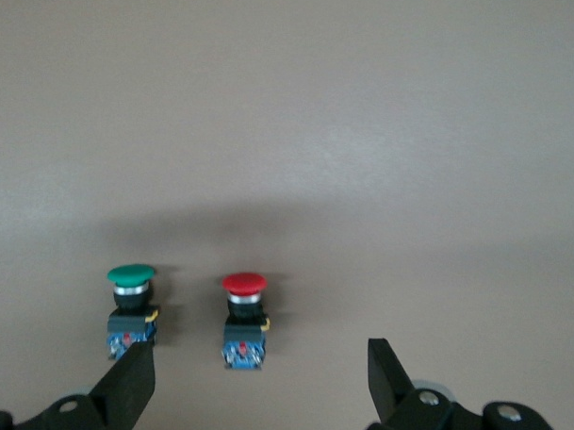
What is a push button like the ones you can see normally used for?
It is pressed to switch something on or off or to trigger an action.

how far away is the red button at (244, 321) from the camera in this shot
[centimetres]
31.7cm

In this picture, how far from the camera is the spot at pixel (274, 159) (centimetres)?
32.9cm

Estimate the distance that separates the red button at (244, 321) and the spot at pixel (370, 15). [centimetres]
28.8cm

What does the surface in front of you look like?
It is a plain, smooth, greyish-beige surface with soft shadows on it.

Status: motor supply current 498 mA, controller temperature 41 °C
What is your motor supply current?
498 mA

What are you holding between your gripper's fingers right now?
Nothing, the gripper is open

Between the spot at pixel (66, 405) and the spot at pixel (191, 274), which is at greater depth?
The spot at pixel (191, 274)

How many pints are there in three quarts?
There are six pints in three quarts.

